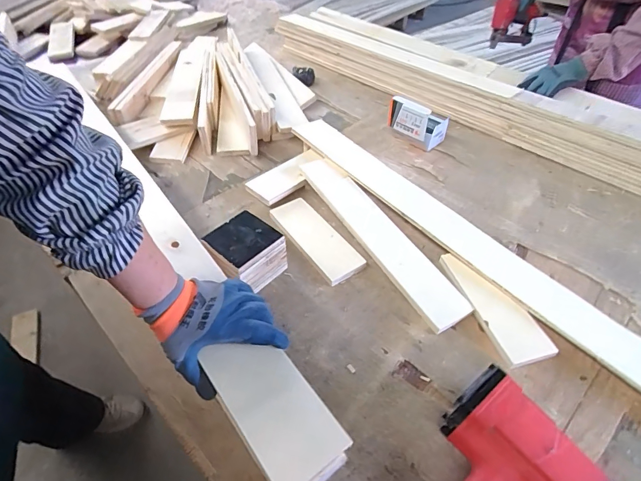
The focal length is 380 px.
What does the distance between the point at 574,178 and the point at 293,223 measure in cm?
58.6

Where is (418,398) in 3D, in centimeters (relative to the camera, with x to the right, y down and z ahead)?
(12.3, 19.7, 48.1)

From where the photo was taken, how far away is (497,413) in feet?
1.296

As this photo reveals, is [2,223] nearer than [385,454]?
No

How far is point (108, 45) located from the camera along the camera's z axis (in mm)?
1316

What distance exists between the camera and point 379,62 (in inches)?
40.89

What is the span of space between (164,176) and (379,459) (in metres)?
0.664

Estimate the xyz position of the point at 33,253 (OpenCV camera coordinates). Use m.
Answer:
(-1.062, 0.046, 1.419)

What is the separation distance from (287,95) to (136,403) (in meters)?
0.929

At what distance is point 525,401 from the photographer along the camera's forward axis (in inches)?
15.95

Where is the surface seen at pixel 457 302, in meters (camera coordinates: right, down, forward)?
(0.199, 0.090, 0.556)

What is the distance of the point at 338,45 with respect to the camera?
1113 mm

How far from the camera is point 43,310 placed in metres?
1.399

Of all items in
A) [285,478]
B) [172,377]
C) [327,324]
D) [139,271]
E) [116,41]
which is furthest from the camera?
[116,41]

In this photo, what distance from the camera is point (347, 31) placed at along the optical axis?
1396mm

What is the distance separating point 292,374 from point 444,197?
1.594ft

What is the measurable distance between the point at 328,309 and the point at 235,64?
0.733 metres

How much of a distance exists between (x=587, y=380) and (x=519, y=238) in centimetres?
25.2

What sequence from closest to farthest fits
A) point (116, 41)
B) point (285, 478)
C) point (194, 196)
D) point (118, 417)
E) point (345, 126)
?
1. point (285, 478)
2. point (194, 196)
3. point (345, 126)
4. point (118, 417)
5. point (116, 41)

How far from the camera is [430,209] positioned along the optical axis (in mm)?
682

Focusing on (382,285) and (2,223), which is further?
(2,223)

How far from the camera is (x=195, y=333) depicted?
41.8 centimetres

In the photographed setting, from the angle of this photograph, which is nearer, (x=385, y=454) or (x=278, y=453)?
(x=278, y=453)
